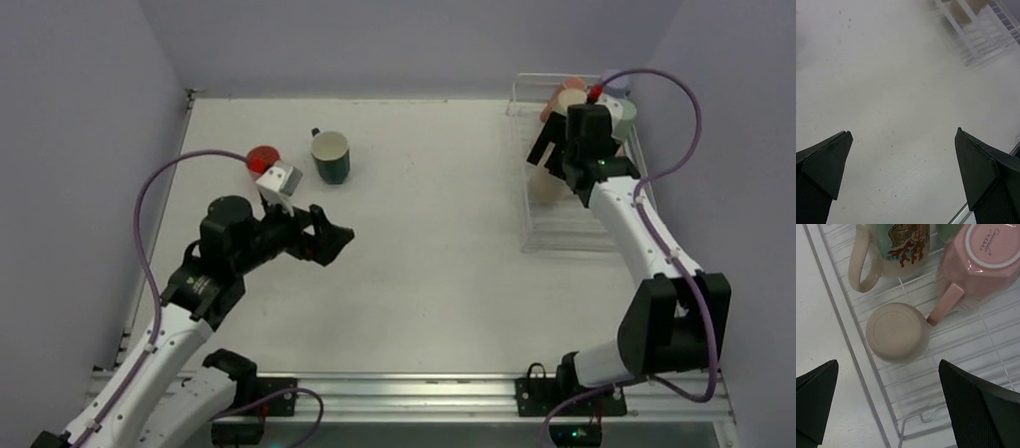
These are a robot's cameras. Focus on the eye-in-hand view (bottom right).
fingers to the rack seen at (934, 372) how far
Around 7.1 in
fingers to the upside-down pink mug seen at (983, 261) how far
Around 4.5 in
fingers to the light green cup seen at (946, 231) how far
Around 7.9 in
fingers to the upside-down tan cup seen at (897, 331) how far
Around 1.2 in
